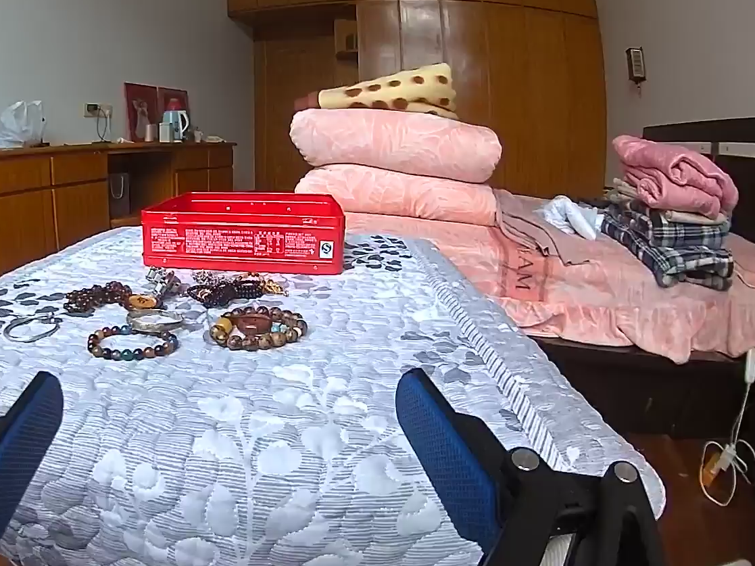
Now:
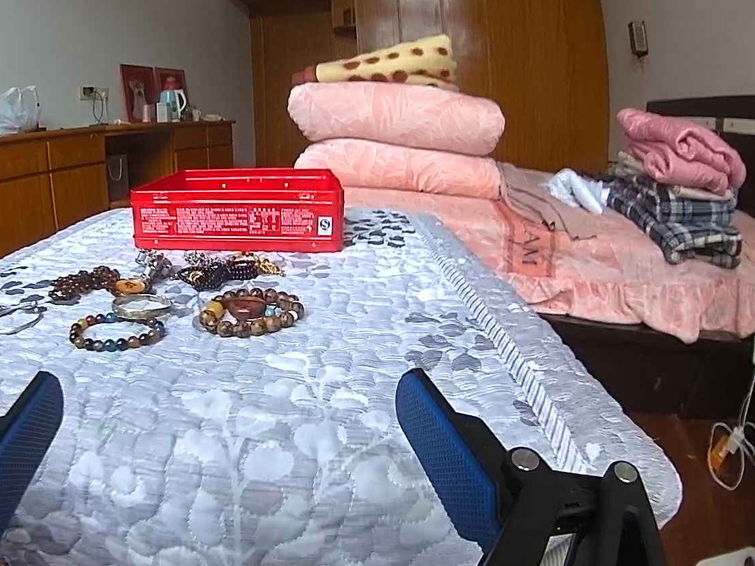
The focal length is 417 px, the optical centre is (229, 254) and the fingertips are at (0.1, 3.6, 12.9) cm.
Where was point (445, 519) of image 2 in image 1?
[439, 512]
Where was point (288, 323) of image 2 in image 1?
[293, 339]
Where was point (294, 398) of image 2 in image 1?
[300, 404]
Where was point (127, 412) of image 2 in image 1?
[147, 415]
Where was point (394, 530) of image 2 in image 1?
[392, 521]
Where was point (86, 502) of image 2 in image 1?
[108, 497]
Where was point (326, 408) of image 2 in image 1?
[329, 414]
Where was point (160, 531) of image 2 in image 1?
[177, 523]
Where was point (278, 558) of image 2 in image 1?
[286, 547]
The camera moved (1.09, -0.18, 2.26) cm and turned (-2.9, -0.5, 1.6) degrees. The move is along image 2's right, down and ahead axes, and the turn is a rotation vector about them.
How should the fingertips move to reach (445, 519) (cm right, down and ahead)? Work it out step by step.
Match in image 1: (439, 512)
Lens distortion: too large to triangulate
Depth ≈ 12.7 cm
Right of the camera ≈ 8.8 cm
Down from the camera ≈ 10.8 cm
From the fingertips = (right, down, depth) - fingertips = (8.8, 10.8, 12.7) - (0.1, 3.6, 12.9) = (8.7, 7.2, -0.2) cm
Between the fingers? no
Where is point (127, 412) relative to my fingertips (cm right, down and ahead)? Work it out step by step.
Match in image 1: (147, 415)
Lens distortion: too large to triangulate
Depth ≈ 19.7 cm
Right of the camera ≈ -5.2 cm
Down from the camera ≈ 8.0 cm
From the fingertips = (right, down, depth) - fingertips = (-5.2, 8.0, 19.7) - (0.1, 3.6, 12.9) = (-5.3, 4.4, 6.8) cm
Between the fingers? no
